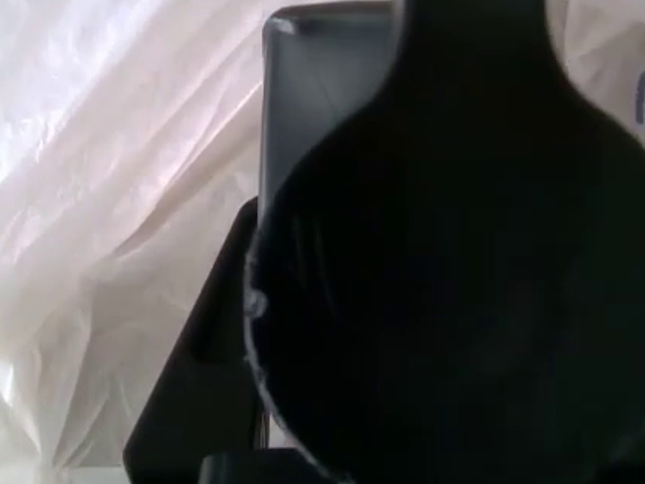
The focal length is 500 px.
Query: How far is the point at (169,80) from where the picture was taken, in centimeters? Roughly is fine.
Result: 16 centimeters
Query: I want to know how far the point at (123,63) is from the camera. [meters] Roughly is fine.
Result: 0.14 meters
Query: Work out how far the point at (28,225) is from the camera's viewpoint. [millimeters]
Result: 168 millimeters
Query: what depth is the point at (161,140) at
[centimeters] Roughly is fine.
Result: 18 centimeters
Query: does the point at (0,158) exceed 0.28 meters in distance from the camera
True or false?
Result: False
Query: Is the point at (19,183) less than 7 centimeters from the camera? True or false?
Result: False
